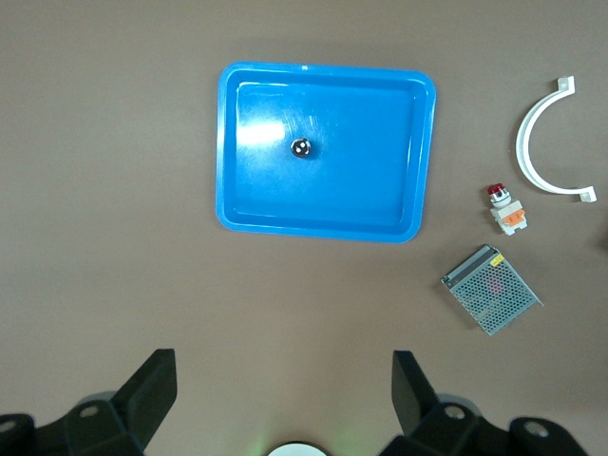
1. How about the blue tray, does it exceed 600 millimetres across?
nope
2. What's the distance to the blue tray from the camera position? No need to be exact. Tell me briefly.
Looks like 625 millimetres.
